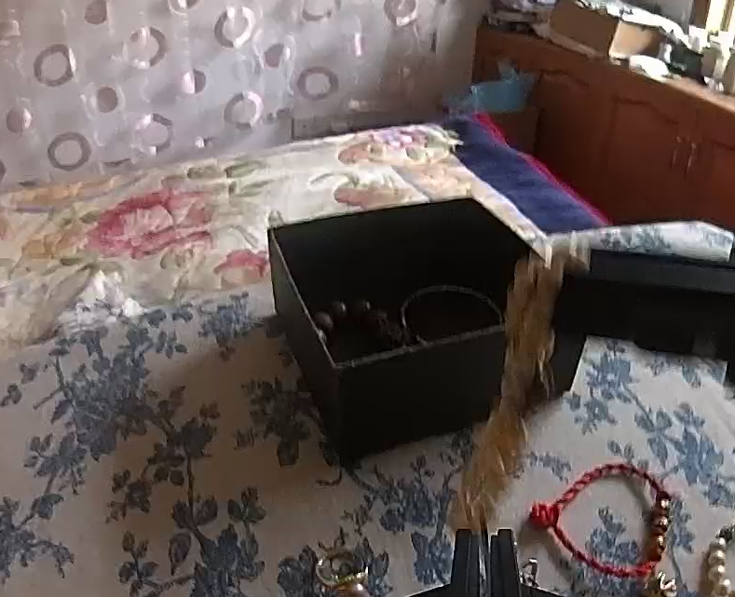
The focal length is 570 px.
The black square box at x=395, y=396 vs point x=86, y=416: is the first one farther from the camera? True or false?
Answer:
False
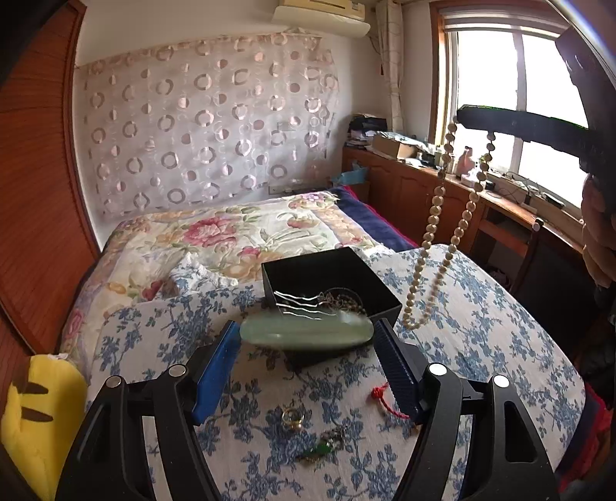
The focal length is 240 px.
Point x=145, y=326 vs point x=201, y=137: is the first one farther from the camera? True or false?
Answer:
False
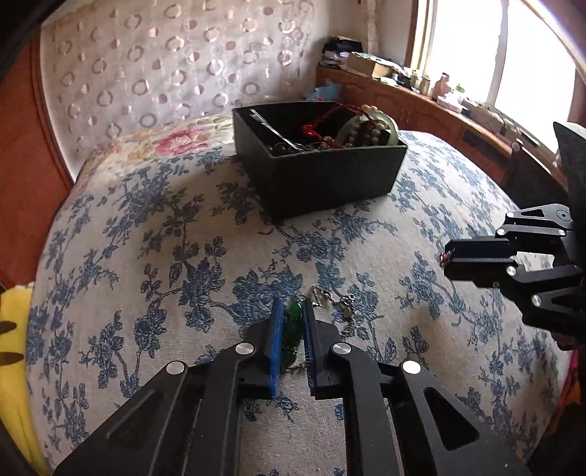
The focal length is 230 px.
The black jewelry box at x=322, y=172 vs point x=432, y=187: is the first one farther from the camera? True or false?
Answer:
False
